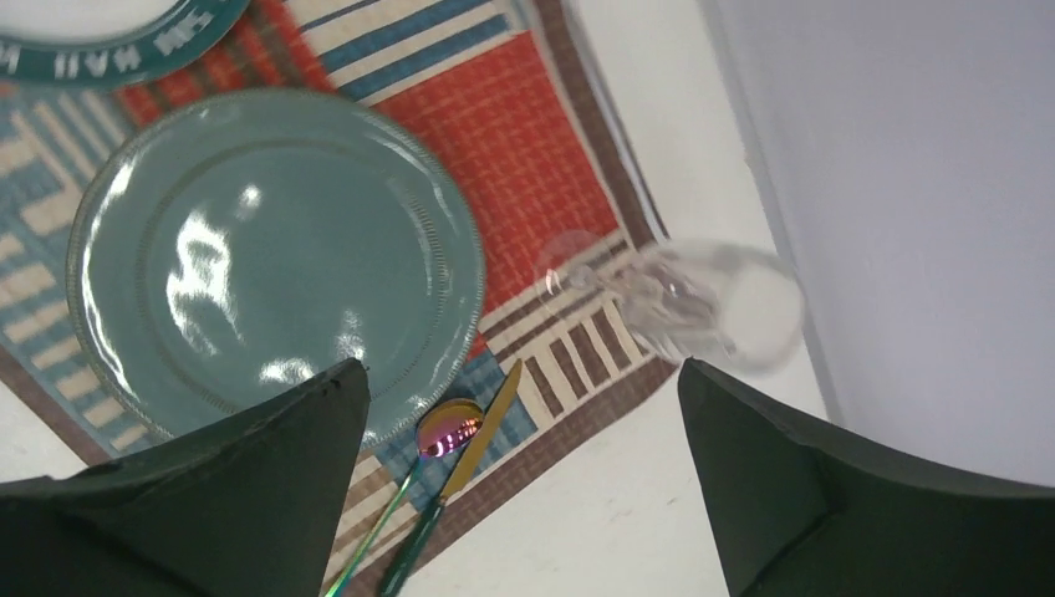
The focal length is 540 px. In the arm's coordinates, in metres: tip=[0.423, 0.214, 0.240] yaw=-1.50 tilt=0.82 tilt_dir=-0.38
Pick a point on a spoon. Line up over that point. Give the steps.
Spoon: pixel (450, 427)
Spot straight below the gripper: (383, 282)
Offset right in the image ≈ 0.038 m
Offset up in the image ≈ -0.099 m
Image right, in the arm's axes = (cos(yaw), sin(yaw)) = (cos(-1.50), sin(-1.50)) = (0.071, -0.997)
Image up, in the arm's axes = (-sin(yaw), cos(yaw)) = (0.997, 0.071)
Move = offset right × image right + offset up × image up = 0.038 × (0.071, -0.997) + (-0.099) × (0.997, 0.071) = (-0.096, -0.045) m
Target = tip + move = (0.423, 0.214) + (-0.096, -0.045) = (0.327, 0.169) m
Distance to move = √((-0.096)² + (-0.045)²) = 0.106 m
Already lined up (within 0.02 m)? 0.106 ≥ 0.02, so no
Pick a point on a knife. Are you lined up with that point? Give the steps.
Knife: pixel (488, 417)
Spot straight below the gripper: (383, 282)
Offset right in the image ≈ 0.072 m
Offset up in the image ≈ -0.103 m
Image right, in the arm's axes = (cos(yaw), sin(yaw)) = (cos(-1.50), sin(-1.50)) = (0.071, -0.997)
Image up, in the arm's axes = (-sin(yaw), cos(yaw)) = (0.997, 0.071)
Move = offset right × image right + offset up × image up = 0.072 × (0.071, -0.997) + (-0.103) × (0.997, 0.071) = (-0.098, -0.079) m
Target = tip + move = (0.423, 0.214) + (-0.098, -0.079) = (0.325, 0.135) m
Distance to move = √((-0.098)² + (-0.079)²) = 0.126 m
Lined up (within 0.02 m)? 0.126 ≥ 0.02, so no
